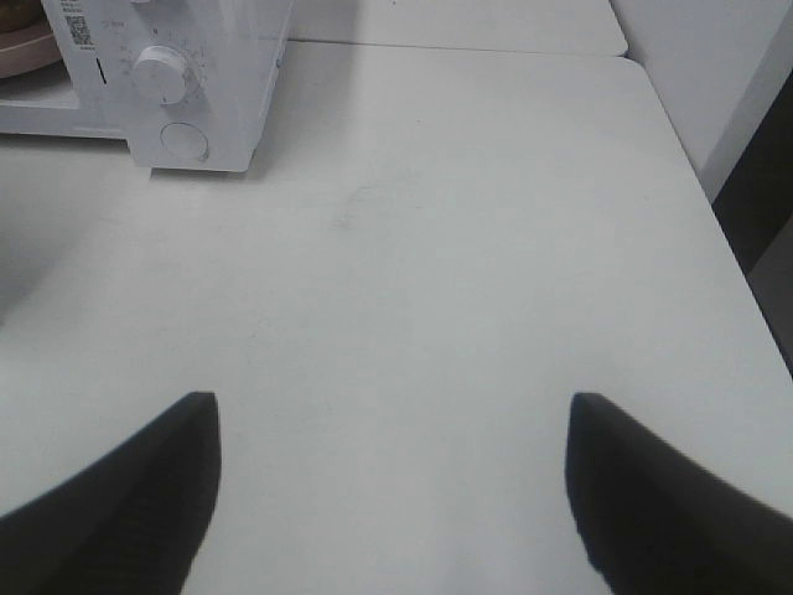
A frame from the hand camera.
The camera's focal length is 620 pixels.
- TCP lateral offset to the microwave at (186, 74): 14 centimetres left
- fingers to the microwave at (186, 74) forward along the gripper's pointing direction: 36 centimetres
